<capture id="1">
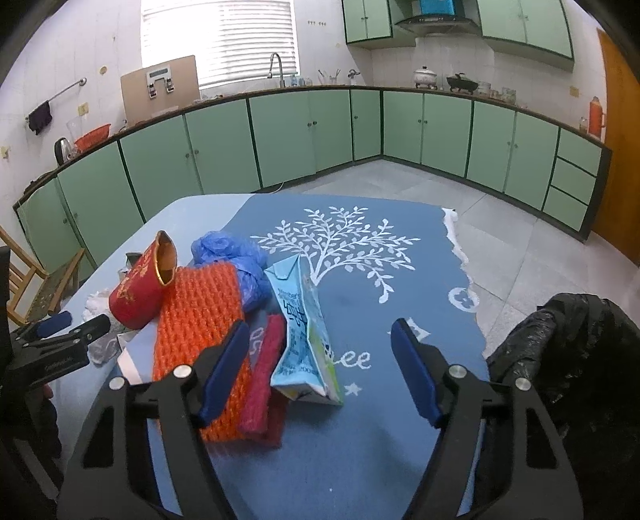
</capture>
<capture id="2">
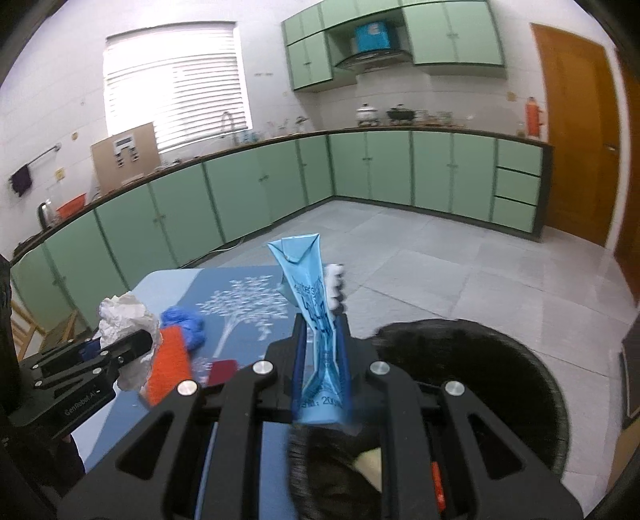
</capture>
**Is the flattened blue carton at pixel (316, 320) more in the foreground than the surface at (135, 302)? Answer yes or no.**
Yes.

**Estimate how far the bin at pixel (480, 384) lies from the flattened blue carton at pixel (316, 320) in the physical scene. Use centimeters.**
About 32.5cm.

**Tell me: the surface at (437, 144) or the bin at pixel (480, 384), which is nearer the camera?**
That would be the bin at pixel (480, 384).

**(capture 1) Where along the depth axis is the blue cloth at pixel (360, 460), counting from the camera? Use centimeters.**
Around 11.1cm.

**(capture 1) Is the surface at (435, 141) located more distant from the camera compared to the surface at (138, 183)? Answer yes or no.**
Yes.

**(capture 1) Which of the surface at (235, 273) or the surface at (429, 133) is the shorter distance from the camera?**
The nearer one is the surface at (235, 273).

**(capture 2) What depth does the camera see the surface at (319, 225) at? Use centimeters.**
Roughly 207.7cm.

